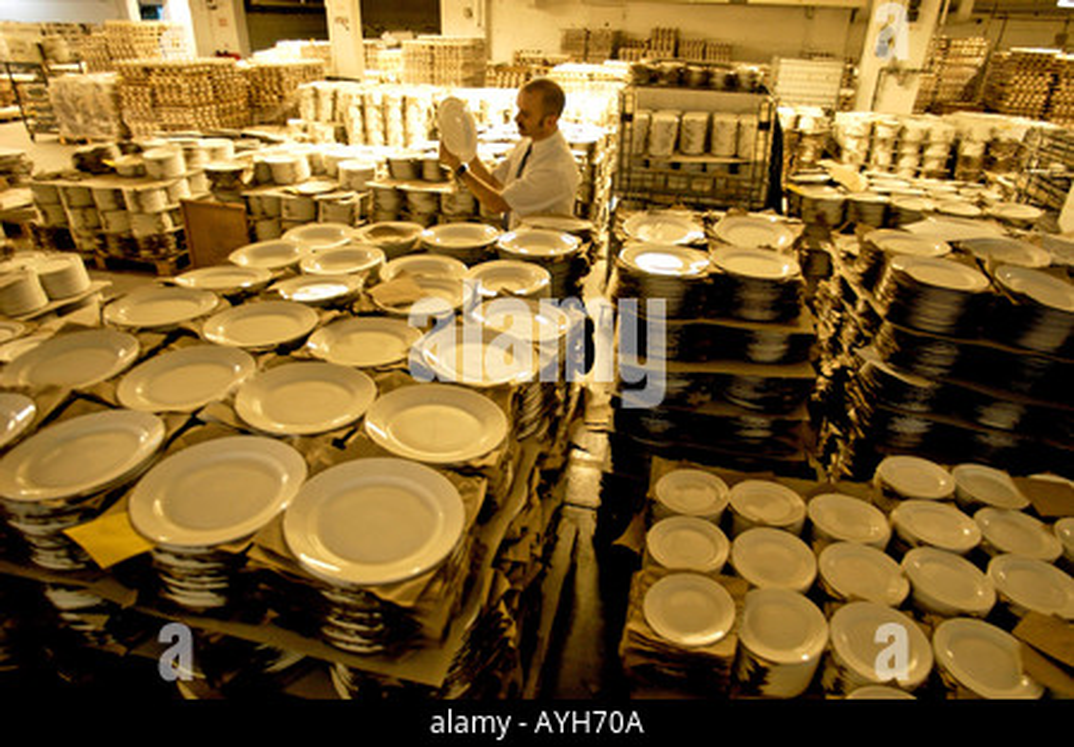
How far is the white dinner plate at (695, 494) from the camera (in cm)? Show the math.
Edge pixels: (652, 489), (728, 496)
Physical size ≈ 32.5 cm
Size in pixels = √((728 - 652)² + (496 - 489)²) = 76 px
Focal length ≈ 610 px
Depth = focal length · physical size / size in pixels = 610 · 32.5 / 76 = 260.9 cm
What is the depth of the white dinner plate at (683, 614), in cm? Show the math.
Edge pixels: (642, 610), (737, 610)
Physical size ≈ 31.7 cm
Size in pixels = 737 - 642 = 95 px
Depth = focal length · physical size / size in pixels = 610 · 31.7 / 95 = 203.5 cm
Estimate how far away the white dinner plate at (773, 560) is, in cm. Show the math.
Edge pixels: (729, 561), (817, 561)
Physical size ≈ 32.6 cm
Size in pixels = 817 - 729 = 88 px
Depth = focal length · physical size / size in pixels = 610 · 32.6 / 88 = 226.0 cm
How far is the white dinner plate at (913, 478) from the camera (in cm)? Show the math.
Edge pixels: (873, 477), (955, 481)
Physical size ≈ 35.7 cm
Size in pixels = √((955 - 873)² + (481 - 477)²) = 82 px
Depth = focal length · physical size / size in pixels = 610 · 35.7 / 82 = 265.6 cm
